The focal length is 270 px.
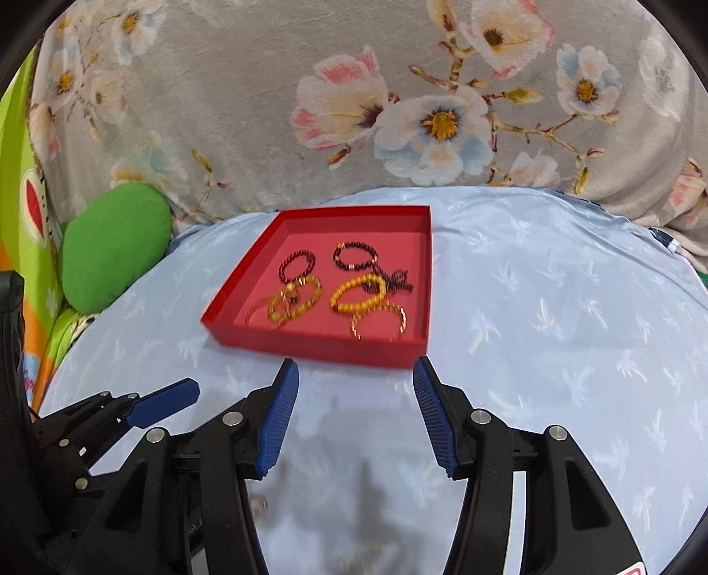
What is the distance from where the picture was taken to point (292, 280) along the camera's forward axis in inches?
14.39

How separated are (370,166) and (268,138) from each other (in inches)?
8.10

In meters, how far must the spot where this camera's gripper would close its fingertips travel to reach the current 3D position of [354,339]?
0.098

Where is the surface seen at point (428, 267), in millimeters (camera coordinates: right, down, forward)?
(84, -35, 312)

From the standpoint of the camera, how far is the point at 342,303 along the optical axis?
0.327m

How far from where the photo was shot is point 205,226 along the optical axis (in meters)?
0.596

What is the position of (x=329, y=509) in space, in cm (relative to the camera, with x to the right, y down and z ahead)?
(-2.0, 16.1, 16.2)

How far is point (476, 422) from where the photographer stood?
7.1 centimetres

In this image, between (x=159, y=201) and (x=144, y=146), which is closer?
(x=144, y=146)

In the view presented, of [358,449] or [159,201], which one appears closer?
[358,449]

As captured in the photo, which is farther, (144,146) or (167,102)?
(144,146)

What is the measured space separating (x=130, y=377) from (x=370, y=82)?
0.575m

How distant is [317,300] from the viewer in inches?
13.29

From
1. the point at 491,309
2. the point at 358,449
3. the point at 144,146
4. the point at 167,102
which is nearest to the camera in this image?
the point at 358,449

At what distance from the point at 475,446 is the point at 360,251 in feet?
1.154

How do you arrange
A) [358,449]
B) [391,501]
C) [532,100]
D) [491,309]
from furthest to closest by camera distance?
1. [532,100]
2. [491,309]
3. [358,449]
4. [391,501]

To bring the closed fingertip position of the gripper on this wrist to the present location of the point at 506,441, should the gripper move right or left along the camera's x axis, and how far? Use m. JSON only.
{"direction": "right", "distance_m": 0.042}

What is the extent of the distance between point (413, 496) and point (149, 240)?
67.0 cm

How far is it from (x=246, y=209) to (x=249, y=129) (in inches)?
7.89

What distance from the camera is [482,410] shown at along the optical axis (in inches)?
2.96

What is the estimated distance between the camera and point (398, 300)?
31.7 cm

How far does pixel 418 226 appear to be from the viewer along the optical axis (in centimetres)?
40.1

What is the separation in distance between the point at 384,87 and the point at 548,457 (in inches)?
19.30

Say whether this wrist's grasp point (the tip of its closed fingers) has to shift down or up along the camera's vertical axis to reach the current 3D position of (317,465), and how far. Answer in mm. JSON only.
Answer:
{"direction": "down", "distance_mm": 100}

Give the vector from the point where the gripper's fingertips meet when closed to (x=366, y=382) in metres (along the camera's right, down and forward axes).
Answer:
(0.008, 0.042, 0.116)

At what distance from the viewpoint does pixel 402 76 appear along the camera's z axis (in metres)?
0.330

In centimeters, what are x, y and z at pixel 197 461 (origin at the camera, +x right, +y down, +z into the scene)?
(-4.7, 4.9, 6.1)
